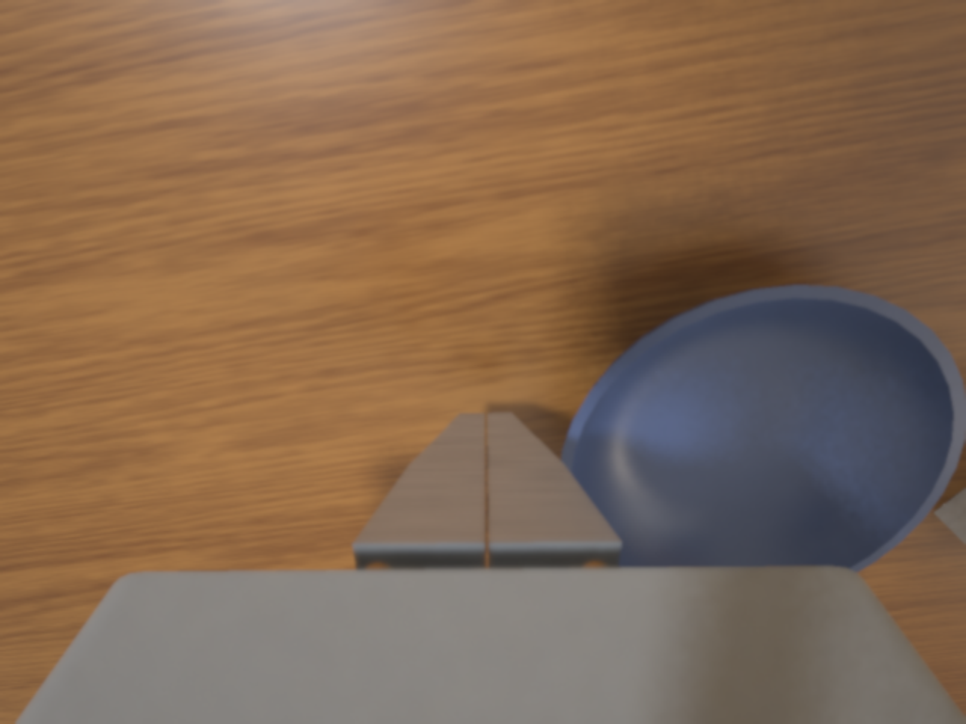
Relative to where the gripper currently aims, the bowl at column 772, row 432 lies 3.2 inches right and 0.4 inches down.
With respect to the fingers, the point at column 160, row 469 is located on the left.
The side of the gripper that the point at column 344, row 222 is on is the left.
Distance from the fingertips to the point at column 255, row 269: 2.8 inches.
